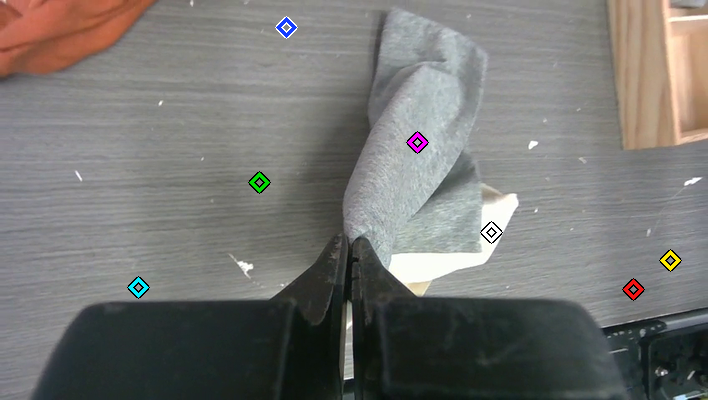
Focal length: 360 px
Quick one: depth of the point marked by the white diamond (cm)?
Maybe 26.7 cm.

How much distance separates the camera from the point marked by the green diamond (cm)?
It's about 26.5 cm away.

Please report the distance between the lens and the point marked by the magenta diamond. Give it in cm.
About 22.5 cm.

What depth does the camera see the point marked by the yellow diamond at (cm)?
Somewhere near 40.3 cm.

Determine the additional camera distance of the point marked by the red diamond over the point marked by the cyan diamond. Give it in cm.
Around 14.4 cm, I think.

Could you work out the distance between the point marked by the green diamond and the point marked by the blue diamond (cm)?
Straight line: 11.8 cm.

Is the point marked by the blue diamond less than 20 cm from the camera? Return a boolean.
false

